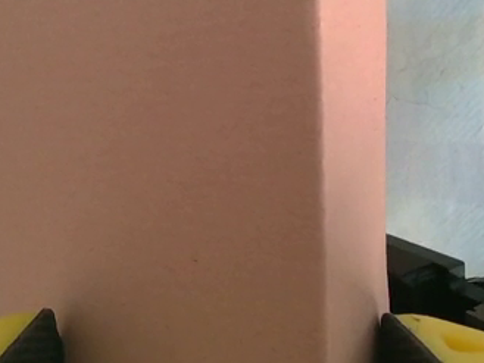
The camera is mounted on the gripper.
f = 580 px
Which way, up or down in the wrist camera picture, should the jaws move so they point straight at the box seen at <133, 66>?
Up.

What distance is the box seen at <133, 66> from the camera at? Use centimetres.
Its depth is about 8.1cm.

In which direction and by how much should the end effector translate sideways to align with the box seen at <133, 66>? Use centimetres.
It's 1.2cm left.

